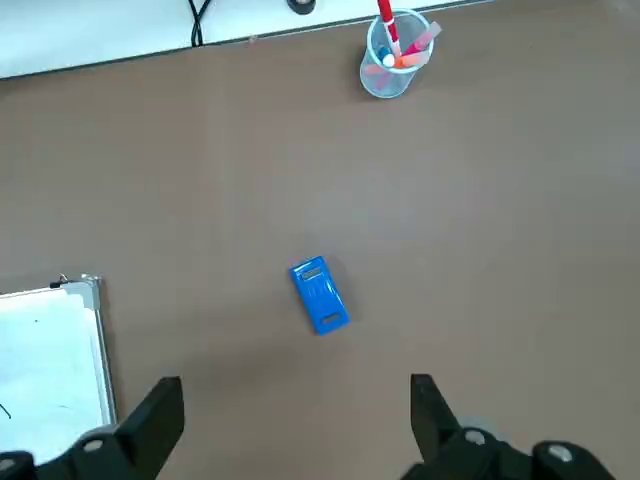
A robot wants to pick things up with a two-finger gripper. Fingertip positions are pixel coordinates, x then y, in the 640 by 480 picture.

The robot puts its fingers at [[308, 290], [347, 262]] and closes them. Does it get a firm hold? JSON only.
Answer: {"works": false, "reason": "finger_hits_object"}

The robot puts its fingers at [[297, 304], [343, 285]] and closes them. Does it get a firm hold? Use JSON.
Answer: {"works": true}

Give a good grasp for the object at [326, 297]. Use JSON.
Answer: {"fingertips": [[298, 304], [342, 284]]}

